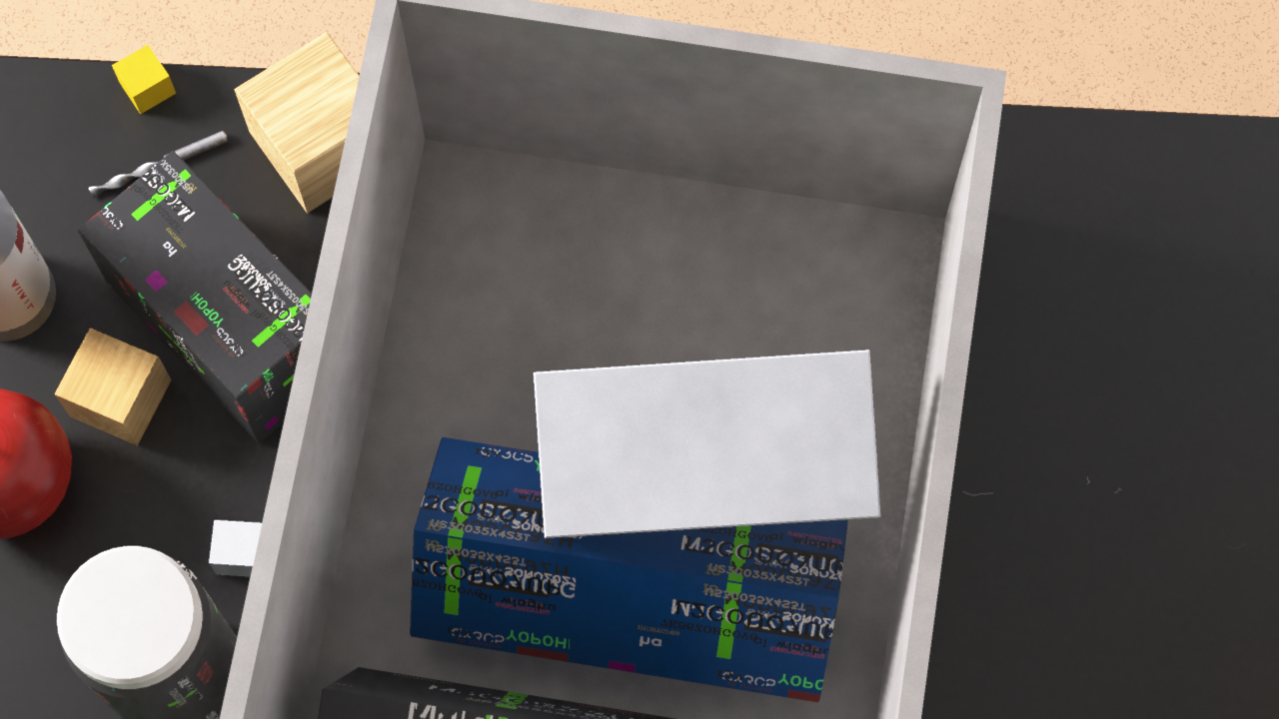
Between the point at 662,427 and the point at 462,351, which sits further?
the point at 462,351

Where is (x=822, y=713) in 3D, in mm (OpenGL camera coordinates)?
(91, -176, -1320)

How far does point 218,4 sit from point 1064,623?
4.500 ft

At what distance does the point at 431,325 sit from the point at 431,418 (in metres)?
0.05

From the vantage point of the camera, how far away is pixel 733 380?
120.4cm

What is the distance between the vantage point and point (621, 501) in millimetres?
1209

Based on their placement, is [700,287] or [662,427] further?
[700,287]

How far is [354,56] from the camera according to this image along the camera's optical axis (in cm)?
245.9

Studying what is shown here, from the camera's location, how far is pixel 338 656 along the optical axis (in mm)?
1330

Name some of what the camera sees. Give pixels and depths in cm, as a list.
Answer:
- box (620, 584): 125.4 cm

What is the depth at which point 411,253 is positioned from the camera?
1399mm

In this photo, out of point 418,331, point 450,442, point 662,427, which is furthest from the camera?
point 418,331

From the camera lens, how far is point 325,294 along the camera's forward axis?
3.982ft

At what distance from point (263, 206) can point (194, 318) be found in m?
0.12

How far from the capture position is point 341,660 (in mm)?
1329

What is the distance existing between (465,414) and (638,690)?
0.17 meters

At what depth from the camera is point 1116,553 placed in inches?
53.09

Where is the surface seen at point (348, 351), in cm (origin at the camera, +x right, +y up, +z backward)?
(-14.0, 0.4, -127.8)
